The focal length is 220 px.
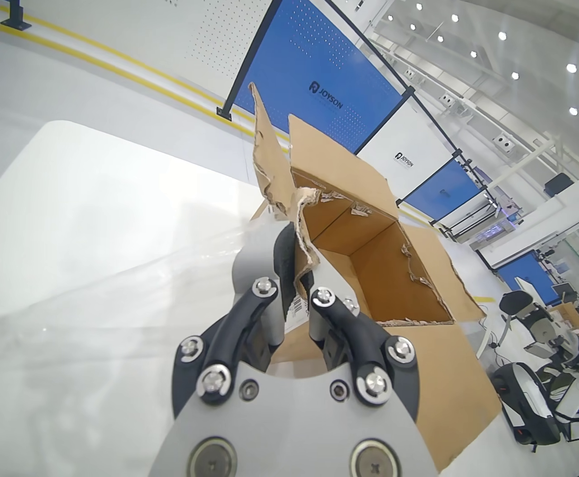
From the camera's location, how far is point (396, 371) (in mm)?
66

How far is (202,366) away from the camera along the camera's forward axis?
7.0cm

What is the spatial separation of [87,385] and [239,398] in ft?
0.784

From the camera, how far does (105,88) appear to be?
1243 millimetres

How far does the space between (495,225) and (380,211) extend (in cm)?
554.2

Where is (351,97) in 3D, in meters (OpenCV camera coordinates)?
(0.542, -1.354, 2.021)

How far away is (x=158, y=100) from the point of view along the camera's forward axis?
4.841ft

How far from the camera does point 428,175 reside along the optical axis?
121.45 inches

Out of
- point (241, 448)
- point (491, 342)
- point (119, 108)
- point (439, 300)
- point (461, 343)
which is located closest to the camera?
point (241, 448)

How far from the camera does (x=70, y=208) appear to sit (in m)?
0.262

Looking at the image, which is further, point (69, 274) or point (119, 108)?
point (119, 108)

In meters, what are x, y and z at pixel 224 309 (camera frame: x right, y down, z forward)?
(-0.101, 0.102, 0.308)

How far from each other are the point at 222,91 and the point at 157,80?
0.489m

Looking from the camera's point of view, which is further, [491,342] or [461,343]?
[491,342]

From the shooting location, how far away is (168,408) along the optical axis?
0.697 feet

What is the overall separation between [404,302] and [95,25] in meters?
2.367

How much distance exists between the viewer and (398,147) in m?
2.590

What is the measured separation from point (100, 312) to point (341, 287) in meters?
0.273

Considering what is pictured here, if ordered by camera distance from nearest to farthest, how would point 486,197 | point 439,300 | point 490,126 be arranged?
point 439,300, point 486,197, point 490,126

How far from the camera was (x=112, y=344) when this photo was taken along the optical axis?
0.707 ft

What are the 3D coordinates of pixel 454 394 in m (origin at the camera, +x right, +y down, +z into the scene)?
(0.183, 0.179, 0.231)

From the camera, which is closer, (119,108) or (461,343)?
(461,343)

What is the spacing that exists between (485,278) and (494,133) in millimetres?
3707
